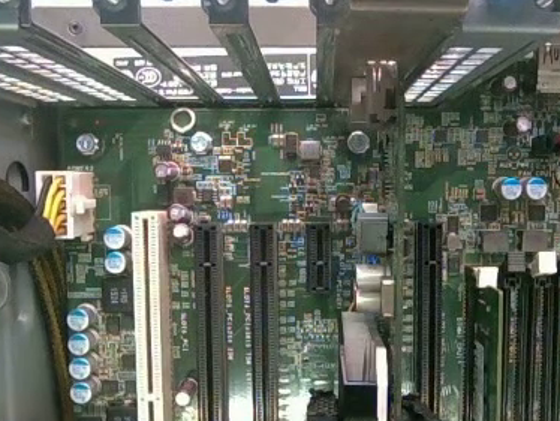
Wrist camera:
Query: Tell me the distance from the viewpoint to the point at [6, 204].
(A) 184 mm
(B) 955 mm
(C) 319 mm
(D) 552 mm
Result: A
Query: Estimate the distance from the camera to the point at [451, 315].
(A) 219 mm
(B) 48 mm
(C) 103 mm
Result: A
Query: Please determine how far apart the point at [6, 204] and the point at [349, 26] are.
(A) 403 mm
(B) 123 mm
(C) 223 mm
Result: B
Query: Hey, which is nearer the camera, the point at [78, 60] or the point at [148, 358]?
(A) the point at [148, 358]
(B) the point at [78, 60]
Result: B
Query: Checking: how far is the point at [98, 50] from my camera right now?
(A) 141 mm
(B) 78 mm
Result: A
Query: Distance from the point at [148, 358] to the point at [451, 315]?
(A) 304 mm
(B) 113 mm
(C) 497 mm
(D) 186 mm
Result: B
